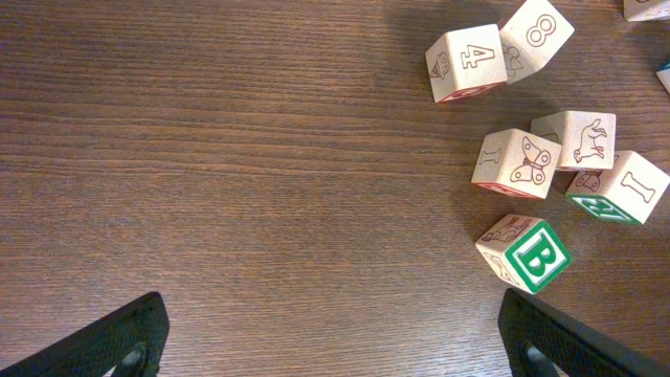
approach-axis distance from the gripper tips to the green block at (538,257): 0.075 metres
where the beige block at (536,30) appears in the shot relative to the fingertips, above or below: above
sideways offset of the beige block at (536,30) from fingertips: right by 0.105 metres
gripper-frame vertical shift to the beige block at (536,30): up by 0.069 metres
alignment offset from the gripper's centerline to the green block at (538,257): right by 0.108 metres, down by 0.039 metres
